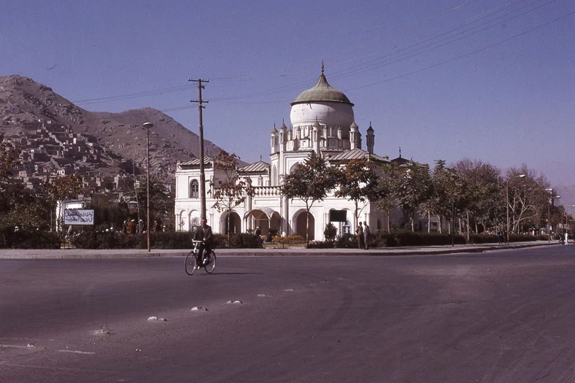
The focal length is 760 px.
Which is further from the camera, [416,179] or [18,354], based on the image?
[416,179]

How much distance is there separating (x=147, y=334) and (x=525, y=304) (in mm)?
7003

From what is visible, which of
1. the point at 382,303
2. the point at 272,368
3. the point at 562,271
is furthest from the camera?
the point at 562,271

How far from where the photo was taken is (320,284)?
17768mm

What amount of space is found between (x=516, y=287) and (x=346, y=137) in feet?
182

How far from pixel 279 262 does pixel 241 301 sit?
1390 centimetres

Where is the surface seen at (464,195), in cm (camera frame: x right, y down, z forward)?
(1417, 29, 6066)

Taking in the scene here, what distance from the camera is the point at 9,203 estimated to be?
43345 millimetres

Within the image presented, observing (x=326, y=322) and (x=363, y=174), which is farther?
(x=363, y=174)

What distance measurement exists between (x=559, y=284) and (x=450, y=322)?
7.95m

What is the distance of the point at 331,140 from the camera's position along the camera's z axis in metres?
71.2

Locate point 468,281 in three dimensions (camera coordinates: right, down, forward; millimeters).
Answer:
(4390, 2199, 18408)

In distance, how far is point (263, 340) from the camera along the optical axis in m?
9.42

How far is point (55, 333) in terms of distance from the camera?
9.98m

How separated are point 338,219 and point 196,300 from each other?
98.2 ft

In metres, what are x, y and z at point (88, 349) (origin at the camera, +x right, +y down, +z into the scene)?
(-2.29, 1.82, 8.72)

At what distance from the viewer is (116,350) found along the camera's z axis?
8.70 m

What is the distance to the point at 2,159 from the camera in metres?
41.6

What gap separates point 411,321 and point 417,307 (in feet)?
5.91

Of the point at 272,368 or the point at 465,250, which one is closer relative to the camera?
the point at 272,368

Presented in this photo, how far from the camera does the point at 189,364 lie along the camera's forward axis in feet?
25.7

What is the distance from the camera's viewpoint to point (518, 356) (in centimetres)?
837

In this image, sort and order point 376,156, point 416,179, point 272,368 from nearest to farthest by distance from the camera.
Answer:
point 272,368
point 416,179
point 376,156
